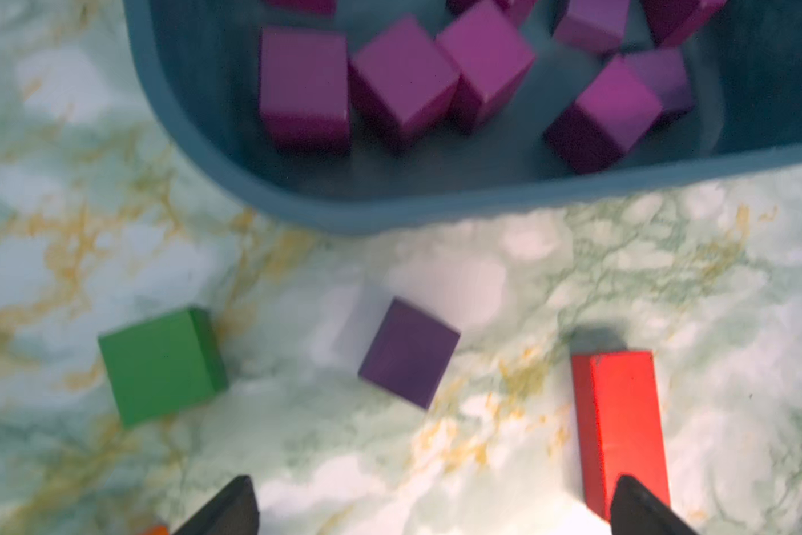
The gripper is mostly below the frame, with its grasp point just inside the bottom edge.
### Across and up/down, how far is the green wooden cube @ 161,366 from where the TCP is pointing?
Left by 89 mm / up by 6 mm.

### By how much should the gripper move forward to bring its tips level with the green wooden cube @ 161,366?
About 40 mm.

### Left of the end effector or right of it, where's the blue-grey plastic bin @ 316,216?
Left.

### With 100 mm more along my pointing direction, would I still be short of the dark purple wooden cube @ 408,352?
Nope.

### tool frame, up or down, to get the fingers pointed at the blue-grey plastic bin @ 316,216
Up.

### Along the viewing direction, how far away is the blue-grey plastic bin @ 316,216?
About 92 mm.

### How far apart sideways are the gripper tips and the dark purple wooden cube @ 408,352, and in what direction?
Left by 6 mm.

